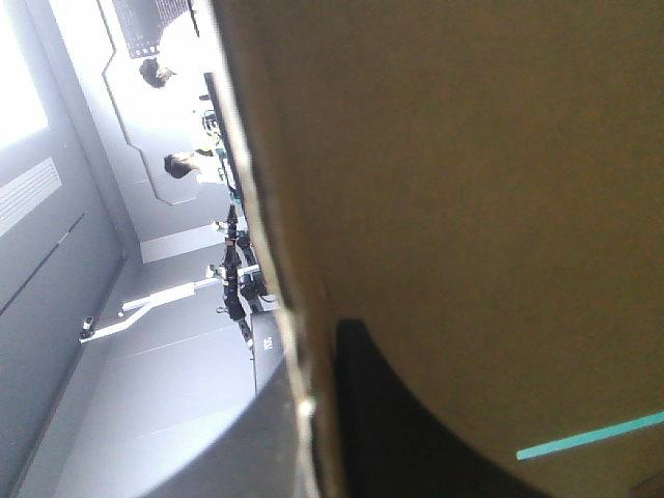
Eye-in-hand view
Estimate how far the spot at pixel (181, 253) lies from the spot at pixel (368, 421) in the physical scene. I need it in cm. Approx. 564.5 centimetres.
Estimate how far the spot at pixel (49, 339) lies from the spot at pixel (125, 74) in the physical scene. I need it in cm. Approx. 269.9 centimetres.
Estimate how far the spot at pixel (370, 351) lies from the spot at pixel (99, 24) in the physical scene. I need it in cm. Approx. 571.6 centimetres.
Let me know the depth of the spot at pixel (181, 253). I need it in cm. Approx. 549.0 centimetres.
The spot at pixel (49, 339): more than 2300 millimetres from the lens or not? Yes.
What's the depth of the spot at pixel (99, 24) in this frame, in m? Approx. 4.996 metres.
